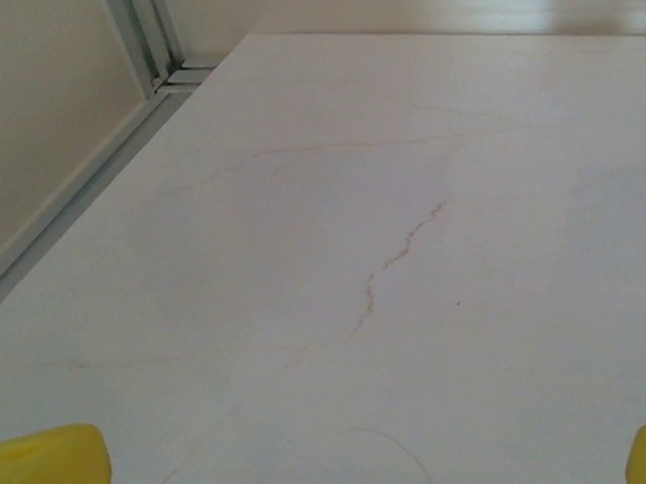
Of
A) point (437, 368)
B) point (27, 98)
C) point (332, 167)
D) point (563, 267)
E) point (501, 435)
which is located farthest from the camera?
point (27, 98)

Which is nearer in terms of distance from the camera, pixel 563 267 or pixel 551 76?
pixel 563 267

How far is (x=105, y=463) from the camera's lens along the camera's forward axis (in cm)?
9.7

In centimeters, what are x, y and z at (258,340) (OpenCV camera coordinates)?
(-2.8, 4.3, 23.0)

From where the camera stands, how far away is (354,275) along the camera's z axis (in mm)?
249

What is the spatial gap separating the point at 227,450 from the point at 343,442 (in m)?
0.044

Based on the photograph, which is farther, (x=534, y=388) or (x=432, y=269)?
(x=432, y=269)

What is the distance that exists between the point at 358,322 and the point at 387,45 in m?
0.286

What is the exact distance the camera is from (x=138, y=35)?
48.8 cm

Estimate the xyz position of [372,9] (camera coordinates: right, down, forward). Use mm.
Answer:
(43, -197, 444)

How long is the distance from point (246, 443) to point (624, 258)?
0.609 ft

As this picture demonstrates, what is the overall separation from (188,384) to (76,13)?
0.344 metres

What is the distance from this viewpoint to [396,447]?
18.4 centimetres

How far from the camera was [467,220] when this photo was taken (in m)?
0.266

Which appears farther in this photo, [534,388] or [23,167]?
[23,167]

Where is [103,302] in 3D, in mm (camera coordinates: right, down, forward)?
(-107, 30, 261)

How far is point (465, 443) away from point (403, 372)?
3.7 cm

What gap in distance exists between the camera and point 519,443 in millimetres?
178

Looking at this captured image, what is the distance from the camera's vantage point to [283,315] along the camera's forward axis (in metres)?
0.238

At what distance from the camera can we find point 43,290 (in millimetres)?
273

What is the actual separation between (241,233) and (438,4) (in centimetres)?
27.4

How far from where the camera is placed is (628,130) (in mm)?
304

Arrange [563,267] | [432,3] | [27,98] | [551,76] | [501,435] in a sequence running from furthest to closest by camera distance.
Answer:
1. [432,3]
2. [27,98]
3. [551,76]
4. [563,267]
5. [501,435]
